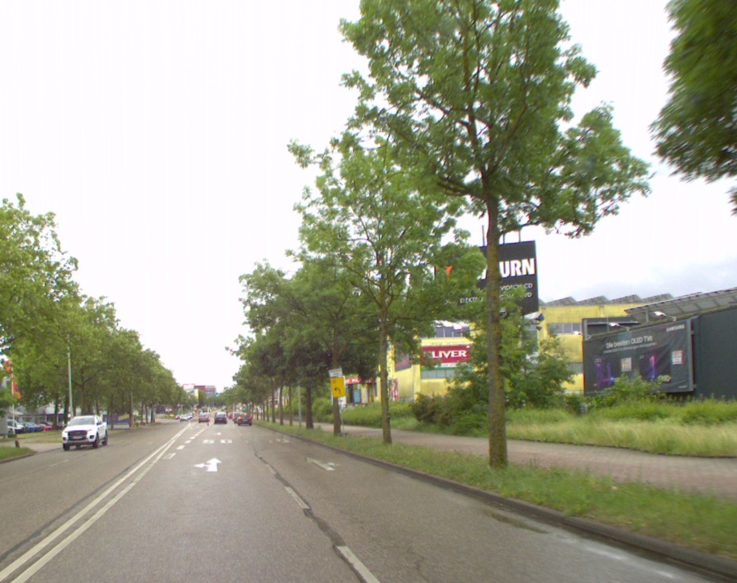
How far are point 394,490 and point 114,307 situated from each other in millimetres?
45950

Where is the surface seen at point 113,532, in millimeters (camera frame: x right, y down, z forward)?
(-3279, 3042, 7287)

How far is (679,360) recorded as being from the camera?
32.9 meters

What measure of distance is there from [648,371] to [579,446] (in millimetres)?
16165

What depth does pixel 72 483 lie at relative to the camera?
12.9 meters

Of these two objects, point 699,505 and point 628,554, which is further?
point 699,505

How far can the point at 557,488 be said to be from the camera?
33.8 ft

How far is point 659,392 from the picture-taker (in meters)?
29.3

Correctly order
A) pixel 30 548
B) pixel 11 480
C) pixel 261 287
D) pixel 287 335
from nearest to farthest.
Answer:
pixel 30 548
pixel 11 480
pixel 261 287
pixel 287 335

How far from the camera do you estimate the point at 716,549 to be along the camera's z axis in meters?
6.81

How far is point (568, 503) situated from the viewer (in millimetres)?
9486

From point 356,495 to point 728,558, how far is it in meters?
6.06

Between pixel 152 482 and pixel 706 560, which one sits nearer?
pixel 706 560

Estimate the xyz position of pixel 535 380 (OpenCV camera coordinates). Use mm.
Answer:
(6985, 4038, 30108)

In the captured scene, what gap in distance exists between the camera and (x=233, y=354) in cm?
6686

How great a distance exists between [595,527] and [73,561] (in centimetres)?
634

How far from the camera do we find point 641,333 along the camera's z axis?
1399 inches

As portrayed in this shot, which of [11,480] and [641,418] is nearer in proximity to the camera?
[11,480]

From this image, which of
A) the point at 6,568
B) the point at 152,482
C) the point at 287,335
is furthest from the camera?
the point at 287,335

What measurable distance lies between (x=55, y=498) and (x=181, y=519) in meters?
4.05

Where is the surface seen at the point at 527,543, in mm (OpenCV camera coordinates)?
(1769, 2867, 7454)

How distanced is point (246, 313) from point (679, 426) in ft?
57.9

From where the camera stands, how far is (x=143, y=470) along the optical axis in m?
15.9
